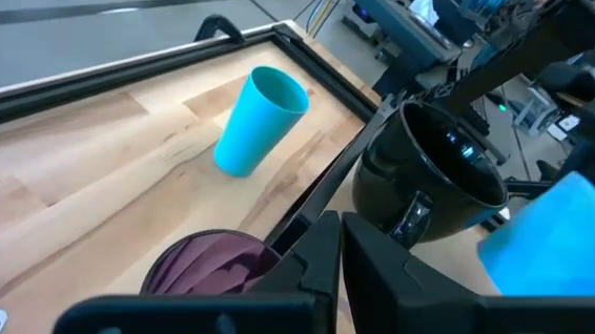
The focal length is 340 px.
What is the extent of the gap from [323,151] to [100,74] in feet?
1.136

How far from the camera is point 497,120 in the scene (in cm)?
111.6

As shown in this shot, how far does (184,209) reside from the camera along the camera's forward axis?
38.2 cm

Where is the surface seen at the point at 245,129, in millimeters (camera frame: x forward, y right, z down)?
(395, -60, -43)

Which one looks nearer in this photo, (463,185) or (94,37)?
(463,185)

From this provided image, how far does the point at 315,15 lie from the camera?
1279mm

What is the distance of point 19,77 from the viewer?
137.8cm

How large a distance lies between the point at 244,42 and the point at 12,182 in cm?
45.3

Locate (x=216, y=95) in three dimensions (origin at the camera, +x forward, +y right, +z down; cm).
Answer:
(53.5, -12.7, -11.2)

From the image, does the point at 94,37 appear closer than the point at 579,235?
No

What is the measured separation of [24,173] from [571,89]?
509 mm

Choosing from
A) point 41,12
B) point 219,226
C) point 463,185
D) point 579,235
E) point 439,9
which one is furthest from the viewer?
point 41,12

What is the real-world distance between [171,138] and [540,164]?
3885mm

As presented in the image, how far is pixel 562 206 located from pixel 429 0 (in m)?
1.086

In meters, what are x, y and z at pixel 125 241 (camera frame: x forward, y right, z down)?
(0.328, -0.163, 0.071)

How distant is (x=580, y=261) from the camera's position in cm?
23.2

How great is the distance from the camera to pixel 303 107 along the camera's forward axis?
41.3cm

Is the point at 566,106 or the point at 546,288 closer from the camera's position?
the point at 546,288

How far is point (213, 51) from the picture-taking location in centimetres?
58.9

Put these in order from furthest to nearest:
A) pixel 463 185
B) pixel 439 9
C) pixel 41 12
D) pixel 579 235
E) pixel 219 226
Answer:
pixel 41 12 > pixel 439 9 > pixel 219 226 > pixel 463 185 > pixel 579 235

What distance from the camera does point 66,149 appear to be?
0.354 m

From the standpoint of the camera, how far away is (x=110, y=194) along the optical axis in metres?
0.348

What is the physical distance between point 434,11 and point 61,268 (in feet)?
4.075
